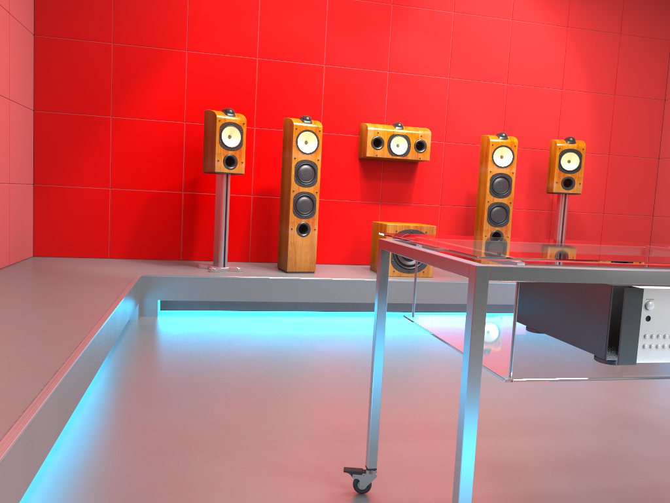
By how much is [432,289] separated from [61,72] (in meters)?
2.92

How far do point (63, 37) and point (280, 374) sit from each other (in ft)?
9.62

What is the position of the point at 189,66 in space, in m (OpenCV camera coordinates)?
(-1.04, -1.32, 4.14)

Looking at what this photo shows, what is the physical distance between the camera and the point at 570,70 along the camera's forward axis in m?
4.78

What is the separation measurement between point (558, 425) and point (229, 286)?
2119 mm

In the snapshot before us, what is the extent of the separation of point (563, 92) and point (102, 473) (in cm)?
451

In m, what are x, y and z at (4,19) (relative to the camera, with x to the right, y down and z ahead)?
(-1.90, -1.34, 3.35)

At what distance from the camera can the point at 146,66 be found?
13.4 feet

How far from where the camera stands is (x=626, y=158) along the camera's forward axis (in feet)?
16.3

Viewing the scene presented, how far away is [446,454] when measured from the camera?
1799mm

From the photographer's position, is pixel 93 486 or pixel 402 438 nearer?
pixel 93 486

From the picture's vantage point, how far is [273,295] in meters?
3.64

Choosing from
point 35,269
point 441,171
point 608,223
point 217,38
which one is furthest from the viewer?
point 608,223

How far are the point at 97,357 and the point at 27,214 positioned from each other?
7.36 feet

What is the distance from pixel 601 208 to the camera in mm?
4979

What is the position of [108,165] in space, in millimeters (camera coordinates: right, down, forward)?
(-1594, -607, 4093)

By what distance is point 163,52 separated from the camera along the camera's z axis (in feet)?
13.4

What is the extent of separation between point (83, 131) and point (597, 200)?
412cm

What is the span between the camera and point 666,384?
2653 millimetres

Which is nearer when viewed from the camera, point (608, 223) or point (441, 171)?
point (441, 171)

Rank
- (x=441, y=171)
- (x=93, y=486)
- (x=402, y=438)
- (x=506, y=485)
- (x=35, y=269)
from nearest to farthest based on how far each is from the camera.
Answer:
(x=93, y=486), (x=506, y=485), (x=402, y=438), (x=35, y=269), (x=441, y=171)

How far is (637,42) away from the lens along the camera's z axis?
4.89m

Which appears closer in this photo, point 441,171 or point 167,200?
point 167,200
